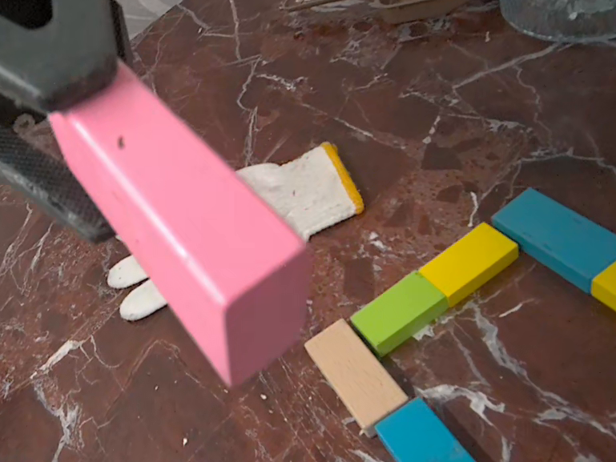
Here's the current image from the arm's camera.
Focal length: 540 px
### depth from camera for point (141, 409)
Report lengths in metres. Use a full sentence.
The distance between the camera and point (141, 409) comes out to 0.38 m.

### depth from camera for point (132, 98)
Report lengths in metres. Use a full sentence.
The distance between the camera and point (132, 98) comes out to 0.09 m.

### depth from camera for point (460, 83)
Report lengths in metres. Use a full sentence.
The distance between the camera and point (460, 83) comes out to 0.48 m.

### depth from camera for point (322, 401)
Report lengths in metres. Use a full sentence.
The distance between the camera and point (322, 401) comes out to 0.36 m.

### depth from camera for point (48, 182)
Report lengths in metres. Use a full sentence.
The distance between the camera and point (48, 182) comes out to 0.11 m.

